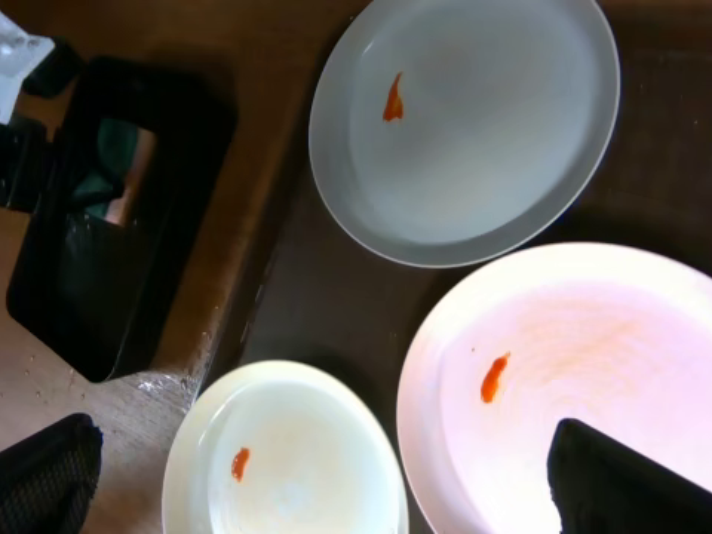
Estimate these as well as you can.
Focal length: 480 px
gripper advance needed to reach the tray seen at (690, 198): 17.1 centimetres
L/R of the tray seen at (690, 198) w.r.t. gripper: right
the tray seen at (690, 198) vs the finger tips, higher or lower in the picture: higher
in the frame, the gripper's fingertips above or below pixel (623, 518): above
